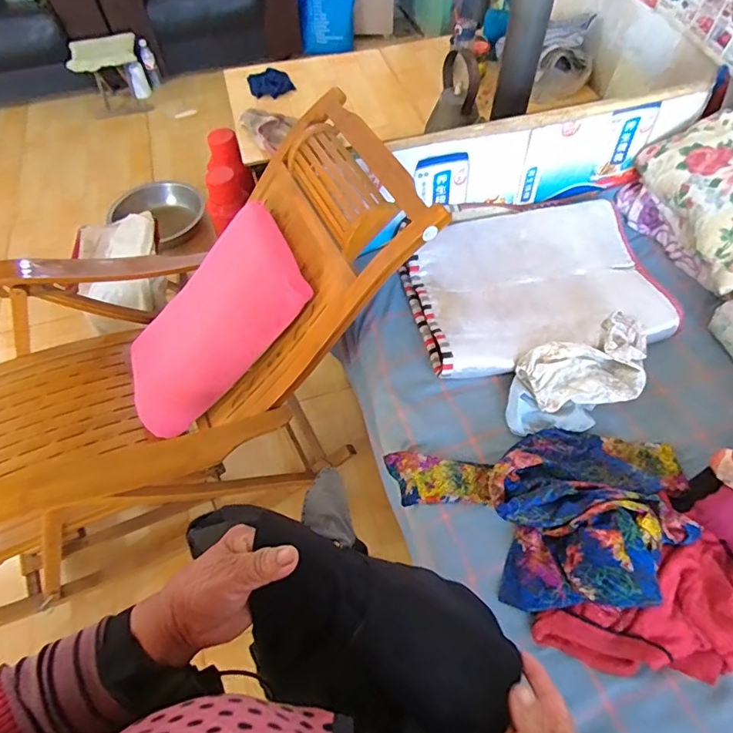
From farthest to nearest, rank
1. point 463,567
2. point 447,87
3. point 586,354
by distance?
point 447,87, point 586,354, point 463,567

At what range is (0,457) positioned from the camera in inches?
41.73

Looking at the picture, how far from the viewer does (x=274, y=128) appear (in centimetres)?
149.8

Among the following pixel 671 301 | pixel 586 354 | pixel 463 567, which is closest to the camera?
pixel 463 567

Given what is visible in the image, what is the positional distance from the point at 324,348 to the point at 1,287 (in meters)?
0.751

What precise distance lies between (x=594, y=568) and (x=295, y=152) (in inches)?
36.76

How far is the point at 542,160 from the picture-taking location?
108.8 centimetres

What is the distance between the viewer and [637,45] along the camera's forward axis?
4.691ft

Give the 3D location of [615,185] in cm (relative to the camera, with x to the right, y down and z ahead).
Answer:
(60.8, -44.3, 118.9)

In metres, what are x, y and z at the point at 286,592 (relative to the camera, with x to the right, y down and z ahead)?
(-0.065, 0.184, 0.397)

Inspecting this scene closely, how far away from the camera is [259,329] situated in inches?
37.13

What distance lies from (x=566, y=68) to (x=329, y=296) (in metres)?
1.280

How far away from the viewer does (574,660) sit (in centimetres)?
71.3

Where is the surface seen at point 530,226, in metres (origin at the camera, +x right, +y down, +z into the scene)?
(0.375, -0.320, 1.110)

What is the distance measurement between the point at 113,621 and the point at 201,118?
101.53 inches

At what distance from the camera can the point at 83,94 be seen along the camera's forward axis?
2330 millimetres

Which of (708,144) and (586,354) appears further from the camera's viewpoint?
(708,144)

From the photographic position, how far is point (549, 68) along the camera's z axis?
5.087 feet

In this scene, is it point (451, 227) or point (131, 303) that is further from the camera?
point (131, 303)

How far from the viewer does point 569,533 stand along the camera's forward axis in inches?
30.01

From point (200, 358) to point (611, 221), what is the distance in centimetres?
96.0

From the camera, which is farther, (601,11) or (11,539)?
(601,11)

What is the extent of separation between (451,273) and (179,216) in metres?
1.387
